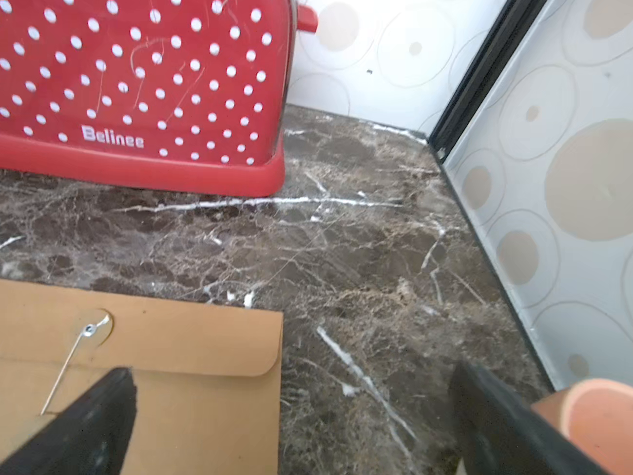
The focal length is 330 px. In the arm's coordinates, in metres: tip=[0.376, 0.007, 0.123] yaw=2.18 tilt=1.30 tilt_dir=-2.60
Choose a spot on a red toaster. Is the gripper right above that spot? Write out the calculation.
Red toaster: pixel (99, 28)
Spot straight below the gripper: (244, 469)
Offset right in the picture ≈ -0.127 m
Offset up in the picture ≈ 0.176 m
Picture right, in the arm's axes = (cos(yaw), sin(yaw)) = (cos(2.18), sin(2.18)) = (-0.572, 0.820)
Picture up, in the arm's axes = (-sin(yaw), cos(yaw)) = (-0.820, -0.572)
Move = offset right · picture right + offset up · picture up = -0.127 · (-0.572, 0.820) + 0.176 · (-0.820, -0.572) = (-0.072, -0.205) m
Target = tip + move = (0.376, 0.007) + (-0.072, -0.205) = (0.304, -0.198) m
Distance to move = √((-0.072)² + (-0.205)²) = 0.217 m
Lined up (within 0.02 m)? 0.217 ≥ 0.02, so no
